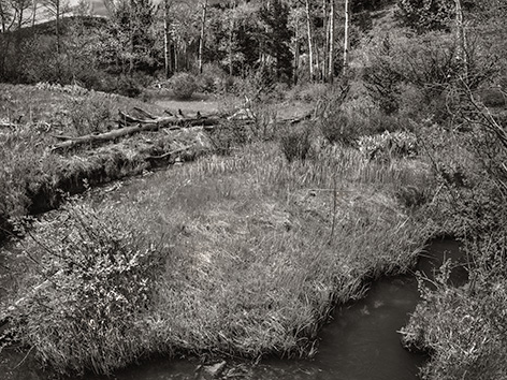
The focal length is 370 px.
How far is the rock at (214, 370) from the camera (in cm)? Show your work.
Edge pixels: (203, 370), (226, 364)
True size: about 23.7 cm
Size in pixels = sqrt((226 - 203)^2 + (370 - 364)^2) = 24 px
Distance from the camera = focal length * true size / size in pixels = 370 * 23.7 / 24 = 365.4 cm
